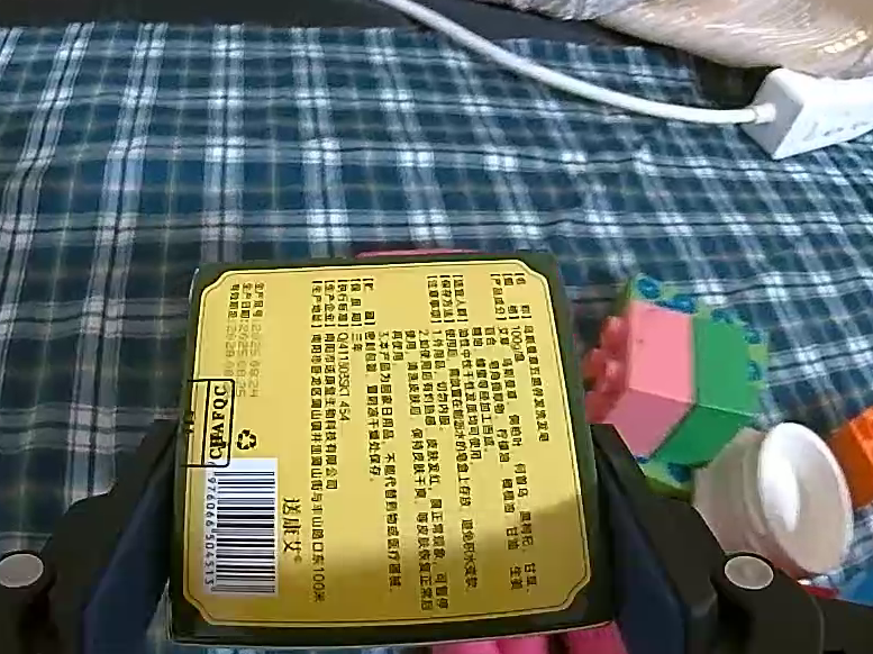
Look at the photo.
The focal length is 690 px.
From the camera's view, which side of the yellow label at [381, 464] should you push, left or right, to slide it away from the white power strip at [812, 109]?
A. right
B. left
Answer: A.
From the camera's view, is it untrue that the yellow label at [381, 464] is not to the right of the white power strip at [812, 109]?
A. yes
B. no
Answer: B.
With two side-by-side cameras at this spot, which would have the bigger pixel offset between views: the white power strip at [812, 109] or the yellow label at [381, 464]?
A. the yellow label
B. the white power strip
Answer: A.
